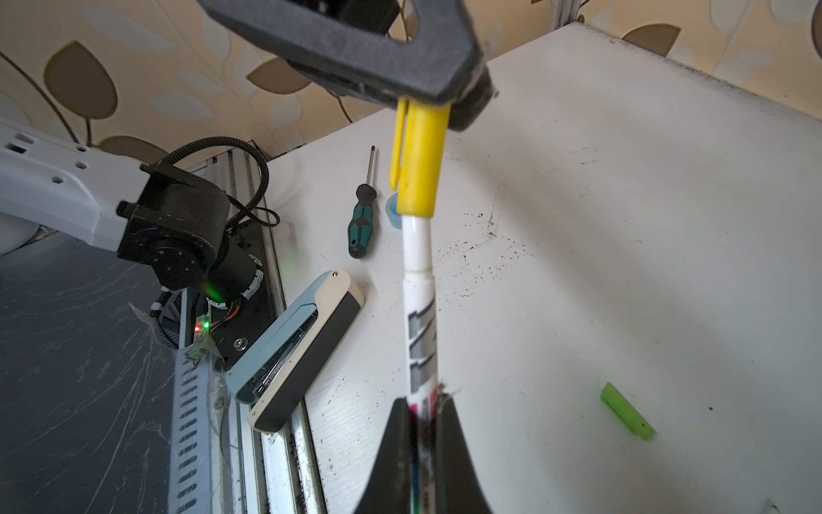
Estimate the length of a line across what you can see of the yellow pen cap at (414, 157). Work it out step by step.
Real span ≈ 1.5 cm
Endpoints: (392, 155), (441, 161)
Apparent span = √((441 − 392)² + (161 − 155)²) = 49 px
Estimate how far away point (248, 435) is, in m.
0.28
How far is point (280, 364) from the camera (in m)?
0.28
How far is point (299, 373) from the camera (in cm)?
27.4
